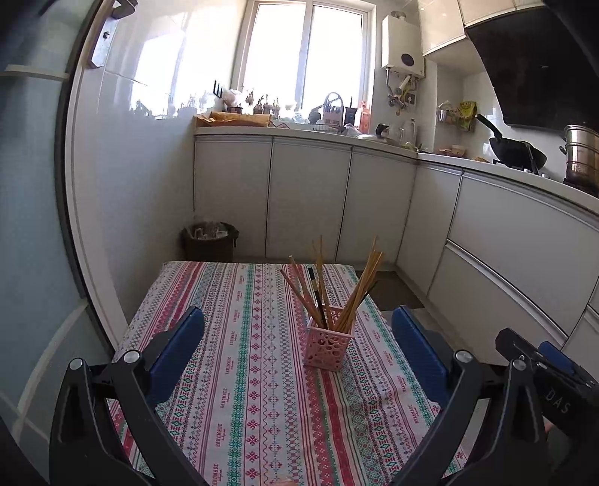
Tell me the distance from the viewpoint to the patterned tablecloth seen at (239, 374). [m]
0.347 meters
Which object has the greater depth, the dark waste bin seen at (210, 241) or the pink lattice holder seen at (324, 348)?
the dark waste bin
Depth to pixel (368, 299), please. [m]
0.588 meters
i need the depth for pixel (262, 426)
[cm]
25.7 centimeters
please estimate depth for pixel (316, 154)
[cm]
106.4 centimeters
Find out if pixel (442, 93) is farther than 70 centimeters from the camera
yes
